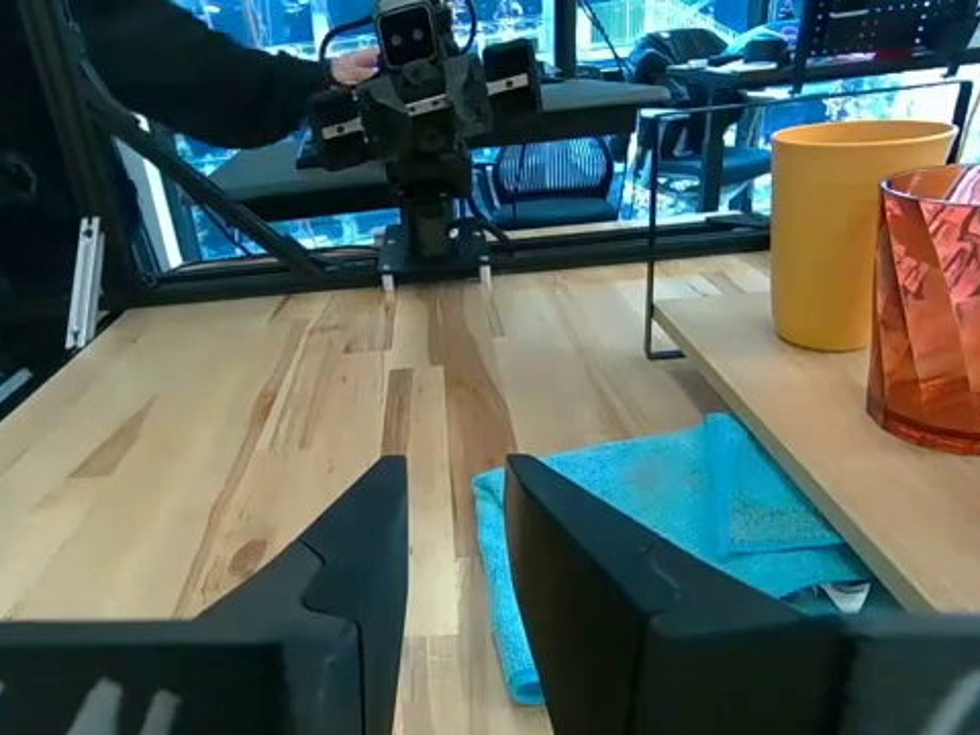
Which direction and how far sideways to align the fingertips with the blue cloth @ (654,476)?
Answer:
Right by 4.8 inches.
How far away does the blue cloth @ (654,476) sit from the point where this was shot?
Answer:
13.9 inches.
